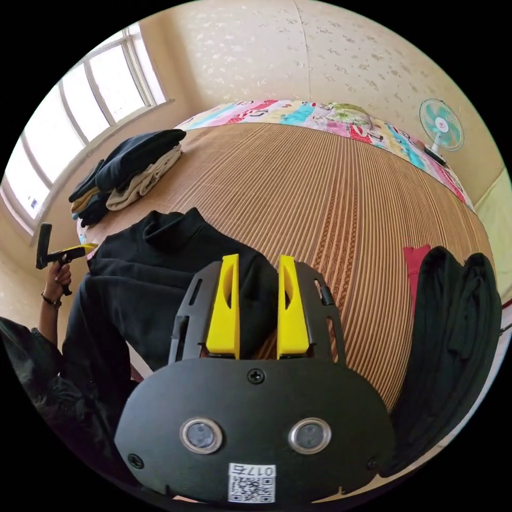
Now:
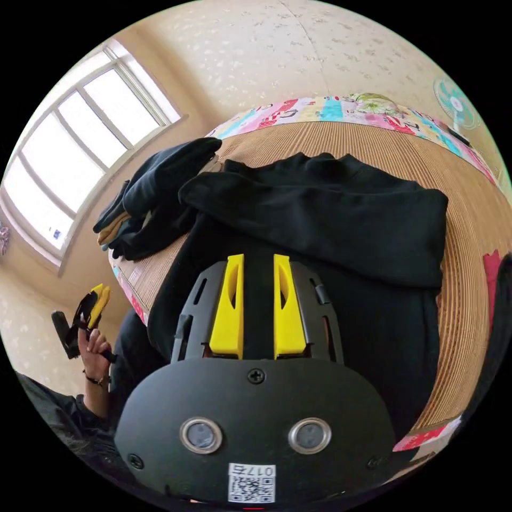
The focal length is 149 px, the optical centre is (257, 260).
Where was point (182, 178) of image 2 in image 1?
[143, 164]
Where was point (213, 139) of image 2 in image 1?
[178, 131]
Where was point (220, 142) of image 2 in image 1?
[184, 133]
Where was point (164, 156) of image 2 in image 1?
[134, 142]
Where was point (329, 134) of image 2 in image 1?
[278, 135]
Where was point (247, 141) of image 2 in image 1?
[210, 135]
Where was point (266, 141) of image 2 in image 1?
[224, 136]
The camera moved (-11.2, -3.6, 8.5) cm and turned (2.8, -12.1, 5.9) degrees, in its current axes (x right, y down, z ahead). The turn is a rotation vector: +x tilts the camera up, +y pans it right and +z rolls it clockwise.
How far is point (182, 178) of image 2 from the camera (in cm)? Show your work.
Match in image 1: (143, 164)
Lens distortion: too large to triangulate
Estimated depth ≈ 31.9 cm
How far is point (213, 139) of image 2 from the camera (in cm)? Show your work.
Match in image 1: (178, 131)
Lens distortion: too large to triangulate
Estimated depth ≈ 40.0 cm
